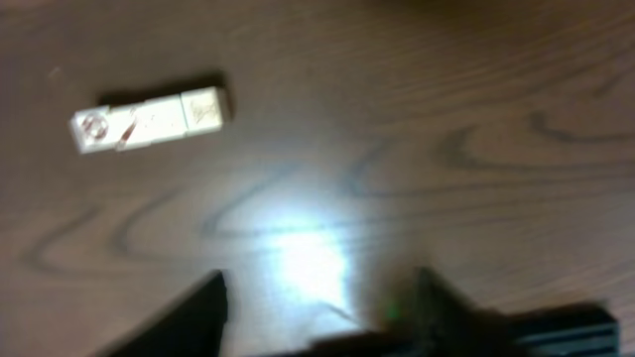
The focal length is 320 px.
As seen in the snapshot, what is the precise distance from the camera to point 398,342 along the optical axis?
332 mm

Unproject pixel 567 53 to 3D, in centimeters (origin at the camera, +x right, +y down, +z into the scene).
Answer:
(20.4, -10.0, 25.7)

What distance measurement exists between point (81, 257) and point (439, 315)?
36.6 centimetres

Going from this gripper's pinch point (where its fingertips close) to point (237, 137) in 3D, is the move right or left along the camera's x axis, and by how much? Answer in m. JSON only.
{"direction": "left", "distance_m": 0.068}

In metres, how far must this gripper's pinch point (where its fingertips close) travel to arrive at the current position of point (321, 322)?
0.261

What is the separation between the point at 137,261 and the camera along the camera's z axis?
1.049 ft

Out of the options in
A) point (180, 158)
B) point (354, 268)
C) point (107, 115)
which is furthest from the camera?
point (354, 268)

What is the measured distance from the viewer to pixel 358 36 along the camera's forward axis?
26.1 centimetres

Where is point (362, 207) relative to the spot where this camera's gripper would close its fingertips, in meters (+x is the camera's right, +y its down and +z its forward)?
(0.044, -0.007, 0.202)

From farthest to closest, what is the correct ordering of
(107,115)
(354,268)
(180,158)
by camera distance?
(354,268) > (180,158) > (107,115)

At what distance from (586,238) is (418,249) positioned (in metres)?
0.155

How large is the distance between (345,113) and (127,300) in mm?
293

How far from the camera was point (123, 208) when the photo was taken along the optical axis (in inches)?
12.06

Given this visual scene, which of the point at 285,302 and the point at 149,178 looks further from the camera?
the point at 285,302

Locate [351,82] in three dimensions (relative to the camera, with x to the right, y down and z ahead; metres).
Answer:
(0.031, -0.079, 0.270)

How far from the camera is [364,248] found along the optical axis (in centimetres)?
30.7

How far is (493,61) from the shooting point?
26.2cm

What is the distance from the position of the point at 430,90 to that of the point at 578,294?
24.9cm

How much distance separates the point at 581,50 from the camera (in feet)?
0.842

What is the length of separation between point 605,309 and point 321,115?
1.100ft

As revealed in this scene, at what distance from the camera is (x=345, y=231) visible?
0.995ft

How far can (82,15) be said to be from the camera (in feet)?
0.869

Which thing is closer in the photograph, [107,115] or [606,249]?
[107,115]

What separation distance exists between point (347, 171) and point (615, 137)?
9.04 inches

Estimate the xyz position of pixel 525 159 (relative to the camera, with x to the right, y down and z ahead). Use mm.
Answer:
(185, -16, 280)

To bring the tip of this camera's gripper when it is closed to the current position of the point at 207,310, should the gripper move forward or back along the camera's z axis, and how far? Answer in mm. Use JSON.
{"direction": "back", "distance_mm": 20}
